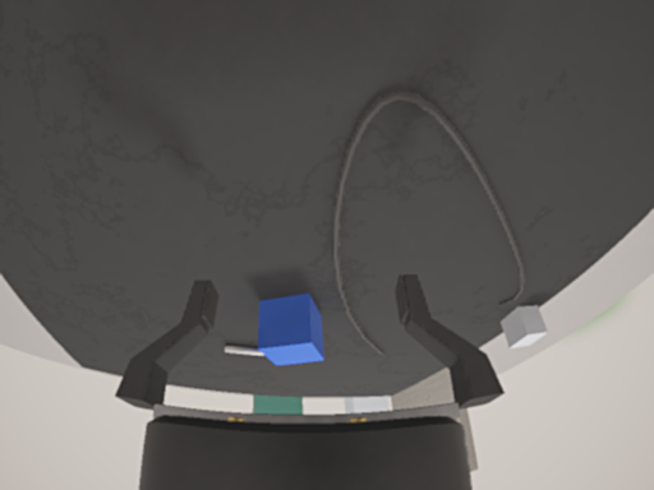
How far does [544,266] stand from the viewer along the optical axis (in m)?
0.223

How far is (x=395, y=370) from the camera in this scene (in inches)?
15.54

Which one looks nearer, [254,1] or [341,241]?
[254,1]

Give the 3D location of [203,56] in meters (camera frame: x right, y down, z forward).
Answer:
(-0.044, -0.067, 0.095)

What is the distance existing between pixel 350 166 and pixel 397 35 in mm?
61

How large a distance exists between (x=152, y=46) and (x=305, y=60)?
0.056m

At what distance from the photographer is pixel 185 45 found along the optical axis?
0.091m

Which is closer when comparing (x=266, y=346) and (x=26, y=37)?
(x=26, y=37)

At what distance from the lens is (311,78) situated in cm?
10.7

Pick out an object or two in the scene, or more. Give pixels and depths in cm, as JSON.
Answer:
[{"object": "block", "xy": [290, 329], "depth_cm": 20.8}]

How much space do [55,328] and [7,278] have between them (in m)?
0.101

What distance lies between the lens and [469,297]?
0.250m

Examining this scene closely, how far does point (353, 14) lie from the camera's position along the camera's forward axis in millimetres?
89

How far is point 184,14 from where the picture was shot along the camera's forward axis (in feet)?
0.268

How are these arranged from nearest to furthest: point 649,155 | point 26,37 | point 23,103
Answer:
point 26,37, point 23,103, point 649,155

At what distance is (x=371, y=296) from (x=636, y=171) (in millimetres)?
217

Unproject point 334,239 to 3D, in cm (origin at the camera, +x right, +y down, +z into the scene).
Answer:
(0.4, -0.3, 17.4)

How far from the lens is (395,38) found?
0.096m
